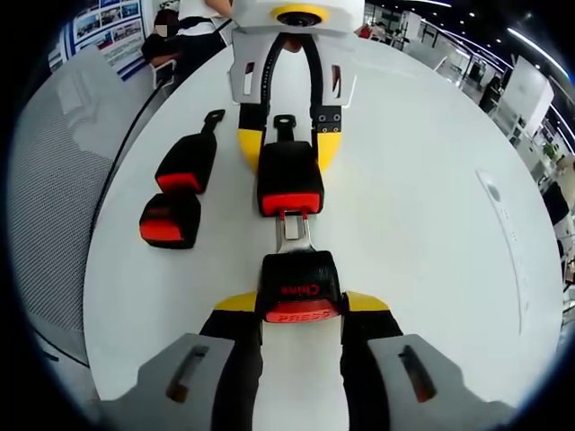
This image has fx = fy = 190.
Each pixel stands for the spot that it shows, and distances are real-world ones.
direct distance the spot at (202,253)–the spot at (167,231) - 3.4 cm
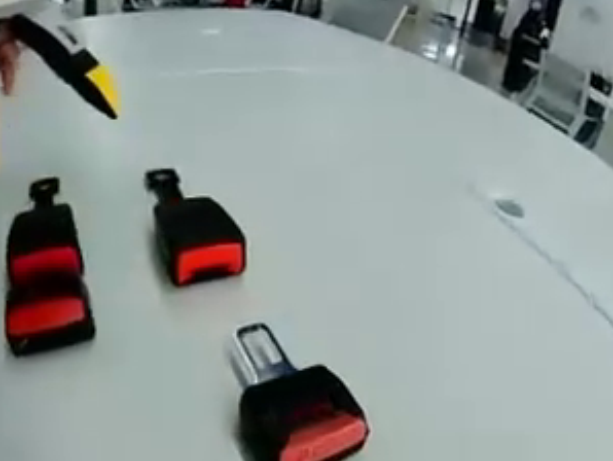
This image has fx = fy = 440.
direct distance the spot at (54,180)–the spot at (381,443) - 34.7 cm
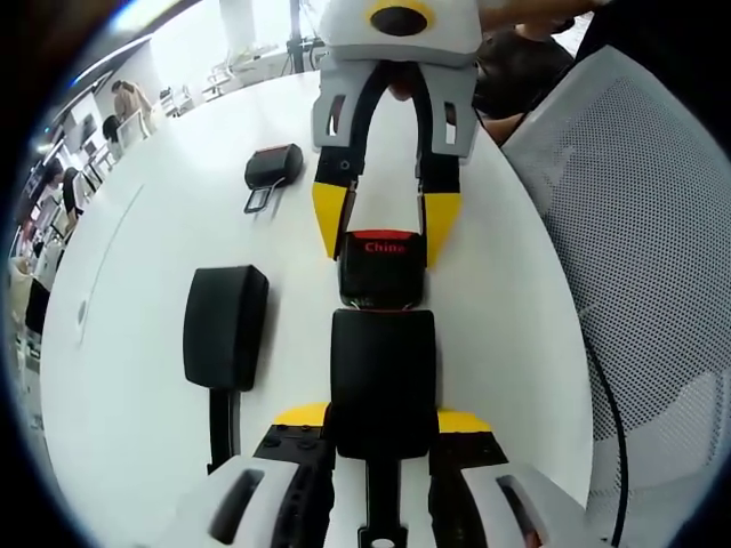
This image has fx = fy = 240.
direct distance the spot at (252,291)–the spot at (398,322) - 8.6 cm
